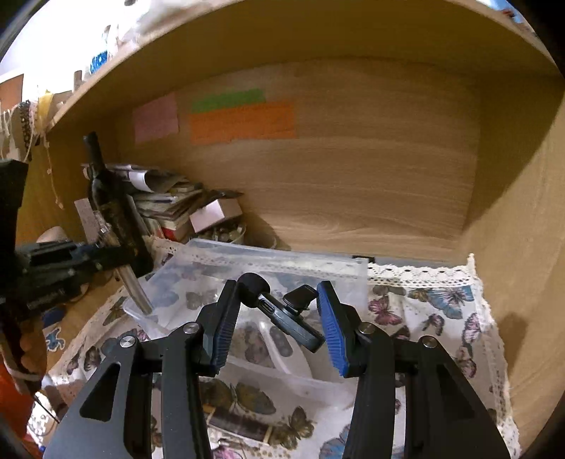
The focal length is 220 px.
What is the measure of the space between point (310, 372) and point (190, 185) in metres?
0.38

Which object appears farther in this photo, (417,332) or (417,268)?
(417,268)

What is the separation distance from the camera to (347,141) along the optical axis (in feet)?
0.99

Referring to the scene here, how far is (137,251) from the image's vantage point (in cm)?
34.8

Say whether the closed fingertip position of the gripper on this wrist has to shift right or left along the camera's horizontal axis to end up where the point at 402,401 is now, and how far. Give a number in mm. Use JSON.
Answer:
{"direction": "right", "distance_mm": 126}

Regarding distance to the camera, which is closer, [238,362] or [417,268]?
[238,362]

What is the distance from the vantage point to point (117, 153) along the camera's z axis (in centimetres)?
44.7

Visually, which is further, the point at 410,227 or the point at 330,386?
the point at 410,227

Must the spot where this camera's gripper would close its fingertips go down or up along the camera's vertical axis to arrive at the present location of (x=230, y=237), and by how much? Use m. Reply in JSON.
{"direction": "up", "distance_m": 0.030}

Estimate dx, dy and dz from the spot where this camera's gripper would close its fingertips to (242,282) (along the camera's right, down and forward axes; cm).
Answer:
(-2.0, -1.0, -1.0)

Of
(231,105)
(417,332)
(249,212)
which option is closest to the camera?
(417,332)

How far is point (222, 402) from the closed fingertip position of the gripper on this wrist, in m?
0.16

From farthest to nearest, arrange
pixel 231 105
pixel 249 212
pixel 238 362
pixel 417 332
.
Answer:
pixel 249 212, pixel 231 105, pixel 417 332, pixel 238 362

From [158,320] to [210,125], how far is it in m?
0.34

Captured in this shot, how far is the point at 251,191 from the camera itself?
1.309ft

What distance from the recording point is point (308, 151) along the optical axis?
0.33m

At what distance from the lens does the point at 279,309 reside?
10.9 centimetres

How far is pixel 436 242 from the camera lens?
1.071 ft

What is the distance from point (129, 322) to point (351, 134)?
44.8 cm

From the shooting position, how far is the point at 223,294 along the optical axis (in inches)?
4.01

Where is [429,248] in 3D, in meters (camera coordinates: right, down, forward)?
(0.287, 0.027, 0.337)

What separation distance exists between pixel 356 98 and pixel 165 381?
1.176 feet

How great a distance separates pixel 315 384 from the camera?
0.431 feet

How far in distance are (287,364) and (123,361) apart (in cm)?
18.2

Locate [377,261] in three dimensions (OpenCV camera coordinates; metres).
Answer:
(0.169, 0.046, 0.339)

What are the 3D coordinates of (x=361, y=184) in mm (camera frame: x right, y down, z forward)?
(138, -80, 330)

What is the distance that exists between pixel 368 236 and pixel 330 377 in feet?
0.84
